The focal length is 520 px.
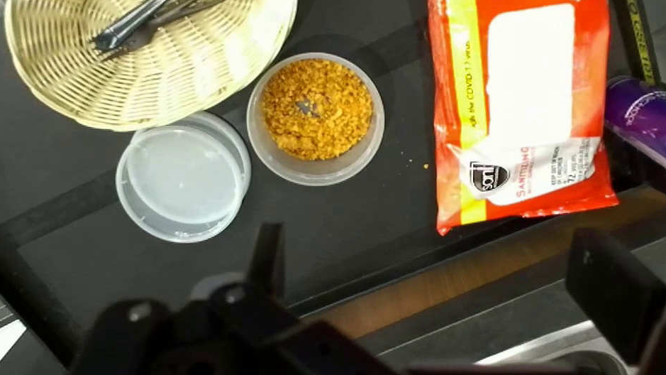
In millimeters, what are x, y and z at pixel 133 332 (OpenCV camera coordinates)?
(-38, 27, 99)

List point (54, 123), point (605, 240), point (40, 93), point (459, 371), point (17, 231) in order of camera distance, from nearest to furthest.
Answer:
point (459, 371) < point (605, 240) < point (40, 93) < point (54, 123) < point (17, 231)

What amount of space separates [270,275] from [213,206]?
0.404 metres

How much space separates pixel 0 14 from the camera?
446mm

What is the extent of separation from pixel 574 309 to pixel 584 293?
15.47 inches

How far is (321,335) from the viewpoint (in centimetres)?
9.3

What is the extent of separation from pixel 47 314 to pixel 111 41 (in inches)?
12.77

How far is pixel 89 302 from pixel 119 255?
7.6 cm

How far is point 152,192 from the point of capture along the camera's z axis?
0.510 meters

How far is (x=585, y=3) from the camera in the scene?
0.390m

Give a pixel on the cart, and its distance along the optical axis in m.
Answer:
(340, 222), 0.527 m

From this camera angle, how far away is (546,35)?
0.396m

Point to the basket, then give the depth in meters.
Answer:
[71, 83], 0.436 meters

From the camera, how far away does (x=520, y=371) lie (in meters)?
0.094

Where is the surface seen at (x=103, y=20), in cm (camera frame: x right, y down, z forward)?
(-19.6, -14.2, 44.4)

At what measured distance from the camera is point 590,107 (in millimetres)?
421

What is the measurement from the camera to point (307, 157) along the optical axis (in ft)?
1.612

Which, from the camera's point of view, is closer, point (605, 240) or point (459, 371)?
point (459, 371)

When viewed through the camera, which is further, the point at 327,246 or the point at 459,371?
the point at 327,246

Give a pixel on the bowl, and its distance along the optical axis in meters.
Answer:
[320, 173], 0.474 meters
